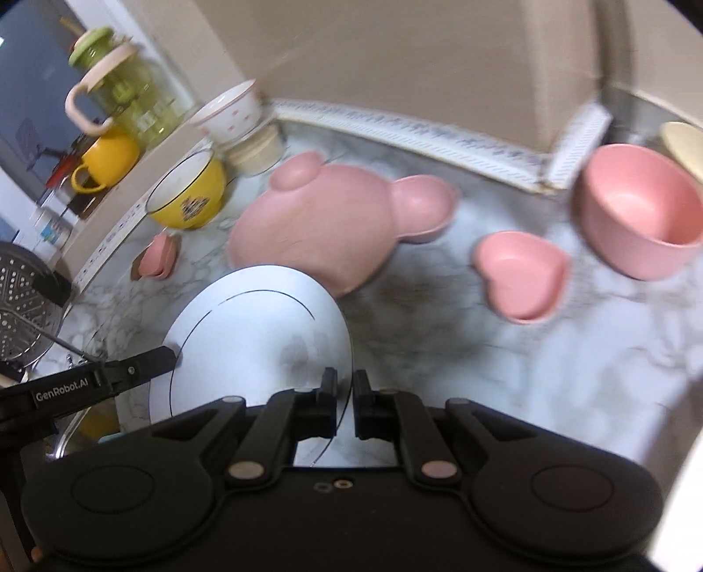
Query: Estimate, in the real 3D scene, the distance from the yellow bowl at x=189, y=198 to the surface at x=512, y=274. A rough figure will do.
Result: 38 cm
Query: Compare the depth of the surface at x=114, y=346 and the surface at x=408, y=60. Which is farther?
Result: the surface at x=114, y=346
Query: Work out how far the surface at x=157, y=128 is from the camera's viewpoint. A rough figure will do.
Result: 42 cm
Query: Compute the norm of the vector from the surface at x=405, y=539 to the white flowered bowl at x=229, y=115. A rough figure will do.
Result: 46 cm
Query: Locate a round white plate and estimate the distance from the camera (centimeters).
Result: x=255, y=348, 20 cm
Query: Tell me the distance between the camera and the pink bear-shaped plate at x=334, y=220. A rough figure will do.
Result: 33 cm
